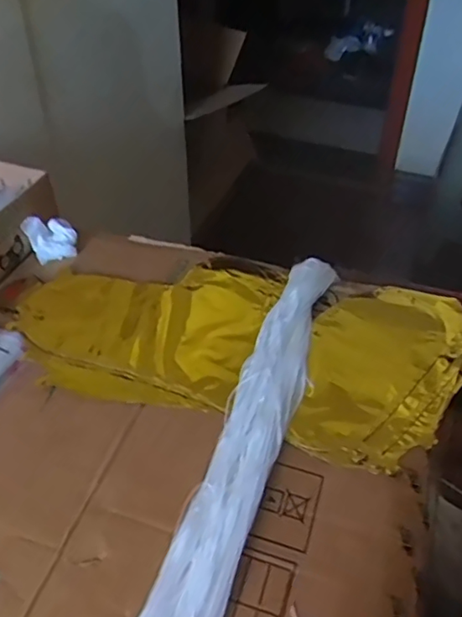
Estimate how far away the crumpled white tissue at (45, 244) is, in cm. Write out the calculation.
Opposite edges: (23, 233), (77, 233)
Physical size: about 6.0 cm
Apparent size = 77 - 23 = 54 px
Focal length: about 590 px
Depth = focal length * physical size / apparent size = 590 * 6.0 / 54 = 65.6 cm
